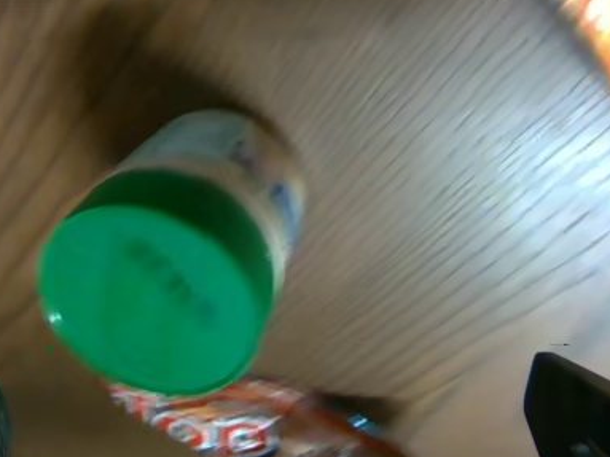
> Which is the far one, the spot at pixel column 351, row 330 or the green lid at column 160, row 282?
The spot at pixel column 351, row 330 is the more distant one.
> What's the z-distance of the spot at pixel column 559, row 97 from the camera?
Estimated at 0.178 meters.
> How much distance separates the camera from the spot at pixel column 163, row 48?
The spot at pixel column 163, row 48 sits about 0.187 meters away.
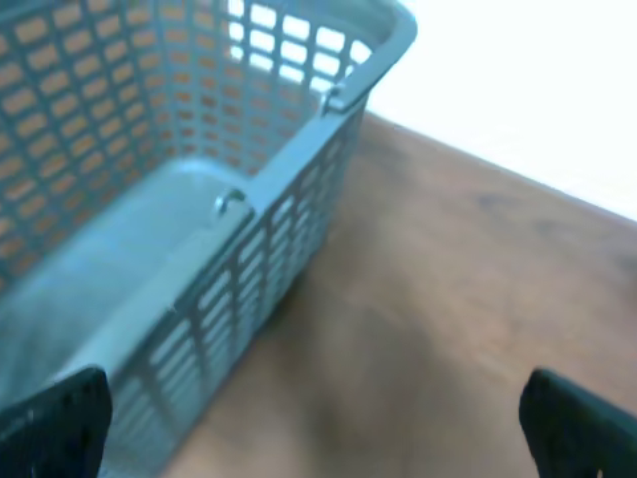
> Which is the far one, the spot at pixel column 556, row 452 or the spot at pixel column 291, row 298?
The spot at pixel column 291, row 298 is the more distant one.
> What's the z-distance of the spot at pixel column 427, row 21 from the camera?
Estimated at 0.589 meters.
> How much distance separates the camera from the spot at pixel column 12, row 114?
The spot at pixel column 12, row 114 sits about 0.355 meters away.
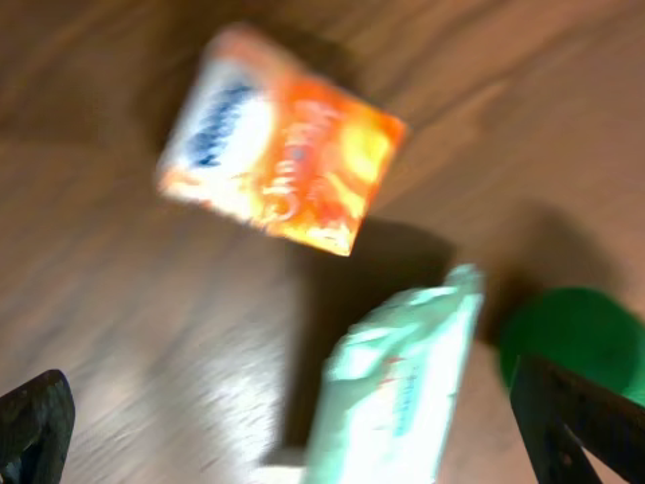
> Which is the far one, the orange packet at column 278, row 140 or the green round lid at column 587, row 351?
The green round lid is the more distant one.
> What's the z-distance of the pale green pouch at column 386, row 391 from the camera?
Estimated at 0.172 meters.
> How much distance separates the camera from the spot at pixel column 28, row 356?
The spot at pixel column 28, row 356 sits about 0.155 meters away.
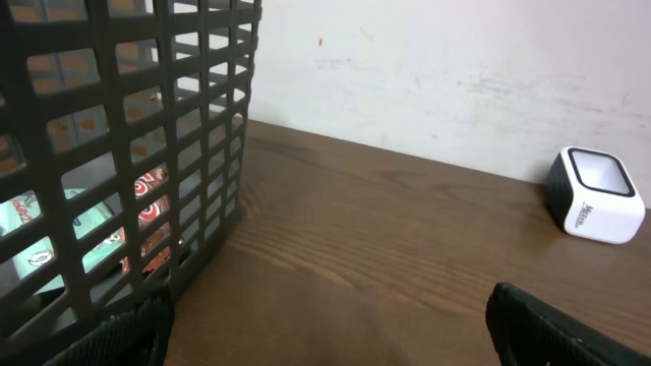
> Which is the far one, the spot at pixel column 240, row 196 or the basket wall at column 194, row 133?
The spot at pixel column 240, row 196 is the more distant one.
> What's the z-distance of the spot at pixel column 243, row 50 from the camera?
Estimated at 0.250 meters.
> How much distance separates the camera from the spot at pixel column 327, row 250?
The spot at pixel column 327, row 250 sits about 0.362 meters away.
